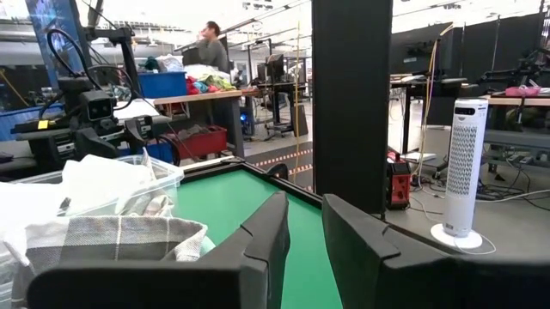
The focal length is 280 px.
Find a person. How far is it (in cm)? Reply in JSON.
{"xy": [210, 47], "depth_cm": 321.0}
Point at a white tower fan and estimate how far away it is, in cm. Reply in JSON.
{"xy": [464, 163], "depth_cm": 170.3}
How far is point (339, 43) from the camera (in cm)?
182.1
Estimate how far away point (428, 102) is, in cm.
266.8
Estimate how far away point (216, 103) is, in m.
3.012
